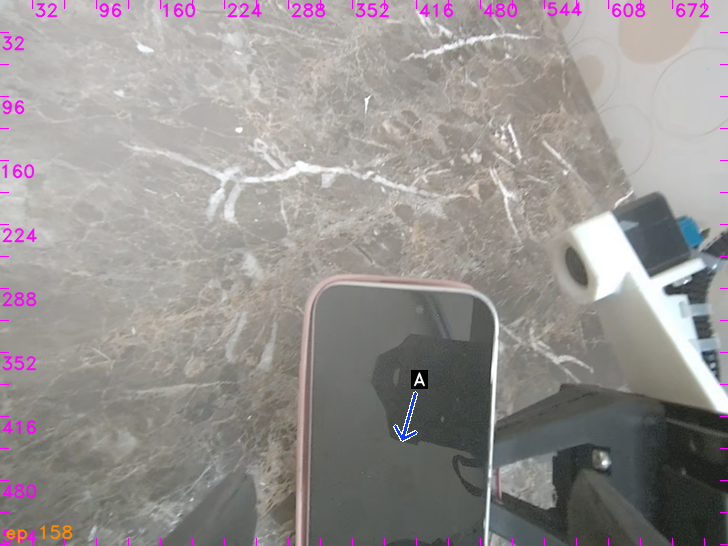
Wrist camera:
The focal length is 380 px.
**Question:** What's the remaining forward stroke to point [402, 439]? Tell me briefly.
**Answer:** About 39mm.

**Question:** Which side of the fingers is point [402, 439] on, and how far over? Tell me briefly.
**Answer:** Should be 2mm left.

